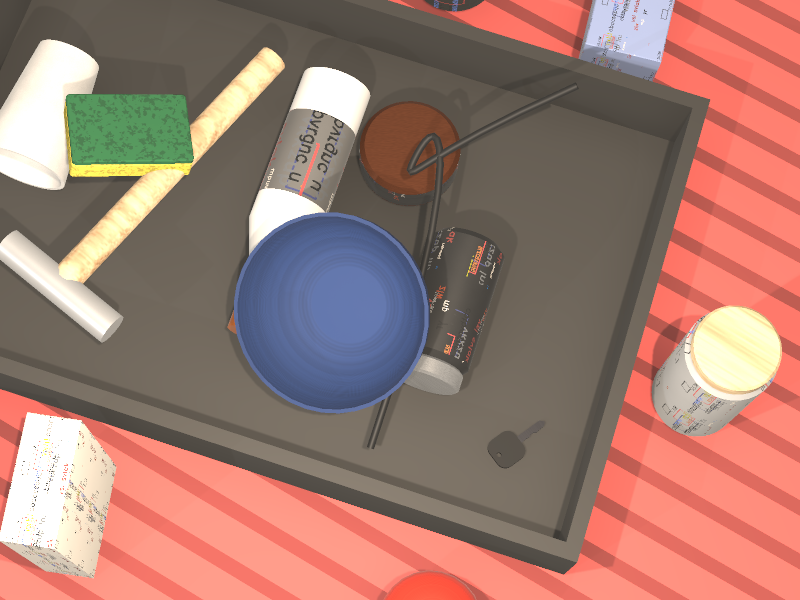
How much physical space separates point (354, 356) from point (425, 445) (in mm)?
95

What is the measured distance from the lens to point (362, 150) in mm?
1273

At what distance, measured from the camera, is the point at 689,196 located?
1.309 meters

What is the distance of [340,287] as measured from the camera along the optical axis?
3.974 ft

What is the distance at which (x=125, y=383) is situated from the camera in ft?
4.072

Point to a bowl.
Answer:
(331, 312)

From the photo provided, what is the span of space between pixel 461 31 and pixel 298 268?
0.803 feet

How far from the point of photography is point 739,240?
1299mm

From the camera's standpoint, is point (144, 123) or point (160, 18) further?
point (160, 18)

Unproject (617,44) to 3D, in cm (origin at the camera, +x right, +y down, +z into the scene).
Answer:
(18.2, -21.3, 126.9)

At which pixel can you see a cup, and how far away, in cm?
[43,114], 123.3 cm

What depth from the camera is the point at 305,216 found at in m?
1.154

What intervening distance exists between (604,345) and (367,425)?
0.209 meters

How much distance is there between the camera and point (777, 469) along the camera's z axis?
4.072 feet

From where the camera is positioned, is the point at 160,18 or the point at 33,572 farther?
the point at 160,18

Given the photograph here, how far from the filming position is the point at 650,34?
1.273 meters

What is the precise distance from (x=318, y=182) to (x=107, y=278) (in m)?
0.196

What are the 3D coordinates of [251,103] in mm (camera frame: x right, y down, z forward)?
(-125, -165, 1279)

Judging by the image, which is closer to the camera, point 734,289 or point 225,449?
point 225,449
